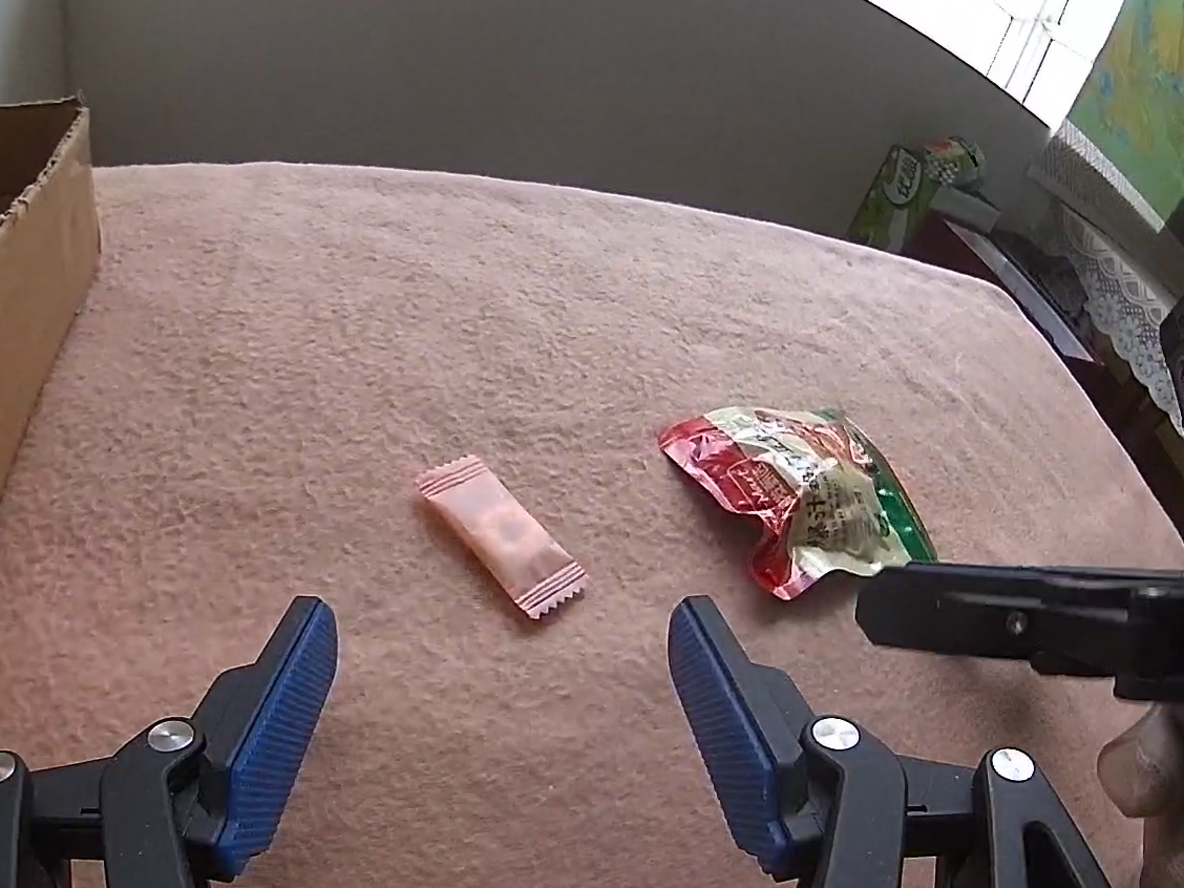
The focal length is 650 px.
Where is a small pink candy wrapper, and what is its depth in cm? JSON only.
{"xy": [503, 541], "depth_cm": 16.1}
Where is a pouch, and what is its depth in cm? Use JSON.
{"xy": [800, 504], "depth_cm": 17.6}
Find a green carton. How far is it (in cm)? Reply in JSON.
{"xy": [921, 184], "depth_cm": 73.5}
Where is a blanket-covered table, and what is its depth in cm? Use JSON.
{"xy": [516, 289], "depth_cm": 23.8}
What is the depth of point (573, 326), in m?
0.23
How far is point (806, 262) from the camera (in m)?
0.33
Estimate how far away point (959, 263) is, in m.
0.70
